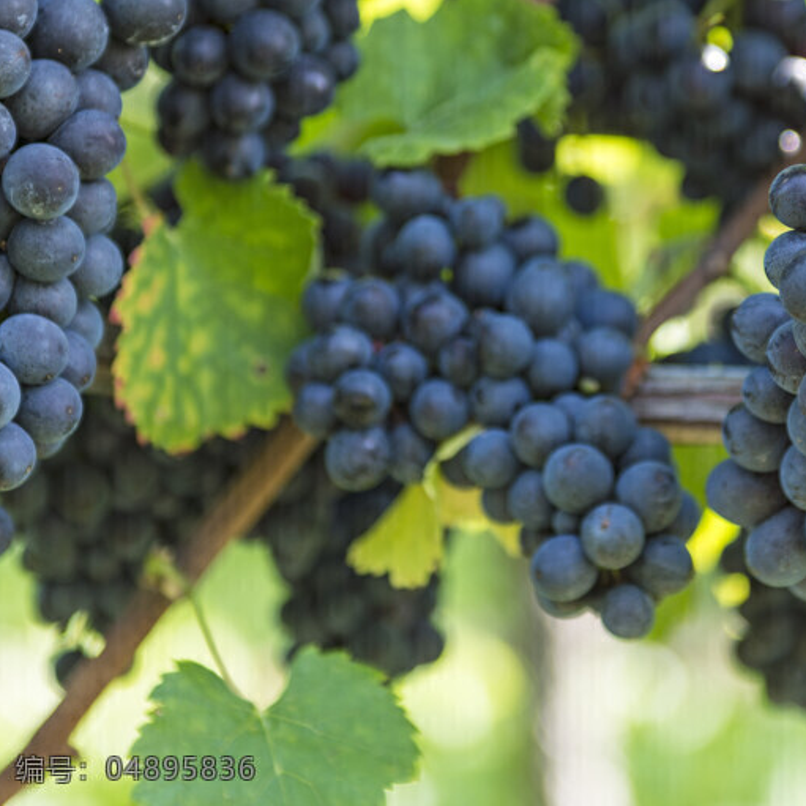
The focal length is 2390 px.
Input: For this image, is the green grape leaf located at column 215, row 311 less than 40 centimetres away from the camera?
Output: No.
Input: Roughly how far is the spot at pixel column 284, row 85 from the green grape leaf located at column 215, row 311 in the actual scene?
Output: 6.0 centimetres.
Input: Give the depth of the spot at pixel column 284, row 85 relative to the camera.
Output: 57.0 centimetres.
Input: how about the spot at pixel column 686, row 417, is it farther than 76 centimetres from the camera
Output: No.
